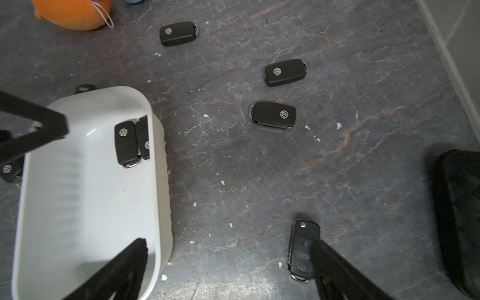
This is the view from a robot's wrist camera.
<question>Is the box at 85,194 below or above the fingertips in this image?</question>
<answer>above</answer>
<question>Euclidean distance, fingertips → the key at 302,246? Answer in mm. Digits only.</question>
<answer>161</answer>
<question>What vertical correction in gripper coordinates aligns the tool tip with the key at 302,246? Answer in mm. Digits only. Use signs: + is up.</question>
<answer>-109</answer>
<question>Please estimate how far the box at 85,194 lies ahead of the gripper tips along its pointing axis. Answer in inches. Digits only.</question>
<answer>5.4</answer>
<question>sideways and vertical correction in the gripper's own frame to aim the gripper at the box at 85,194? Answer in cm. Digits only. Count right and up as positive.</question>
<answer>-22.4, -8.4</answer>
